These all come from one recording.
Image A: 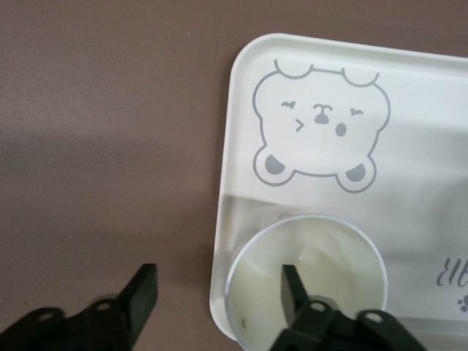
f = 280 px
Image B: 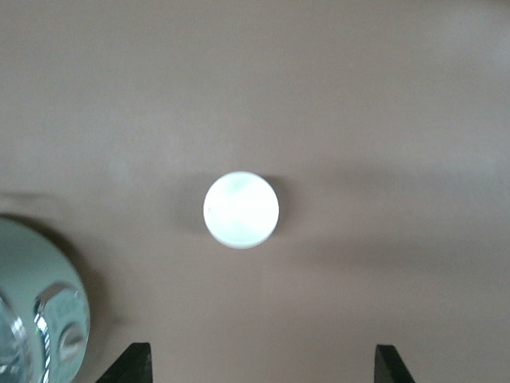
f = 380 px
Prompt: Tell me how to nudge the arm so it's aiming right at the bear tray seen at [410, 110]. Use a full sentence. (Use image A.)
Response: Getting the TCP in line with the bear tray seen at [410, 110] takes 140 millimeters right and 108 millimeters up.

